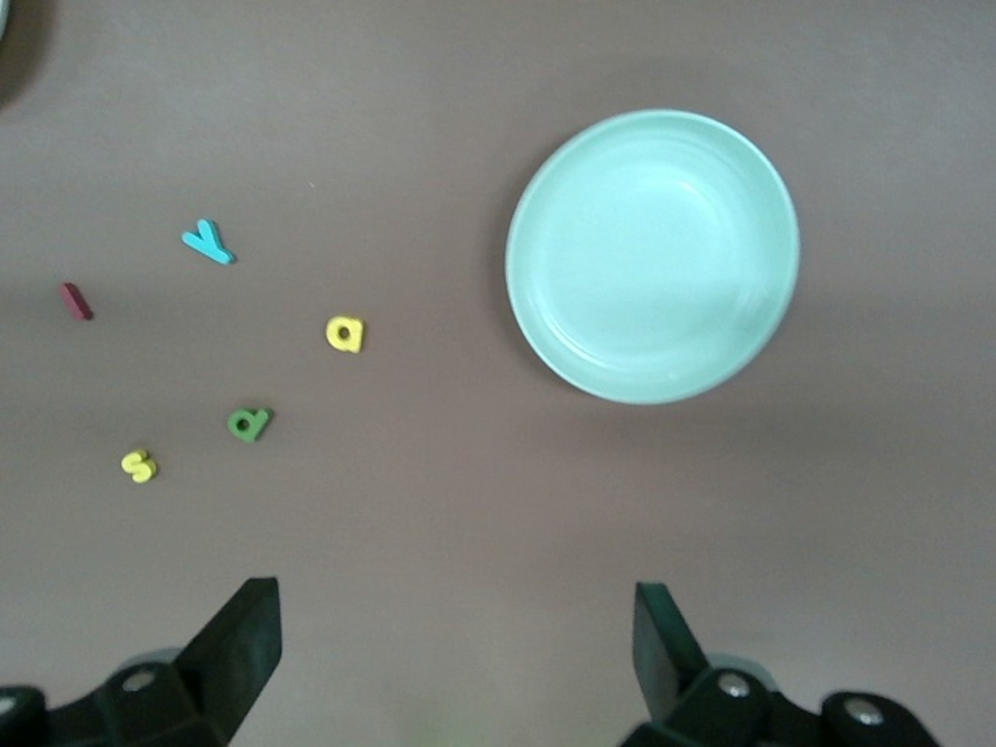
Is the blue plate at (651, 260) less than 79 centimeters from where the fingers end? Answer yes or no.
yes
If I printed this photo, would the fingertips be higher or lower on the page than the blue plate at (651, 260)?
lower
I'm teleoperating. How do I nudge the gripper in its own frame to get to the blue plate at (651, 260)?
right: 12.0 centimeters, up: 11.1 centimeters, forward: 28.1 centimeters
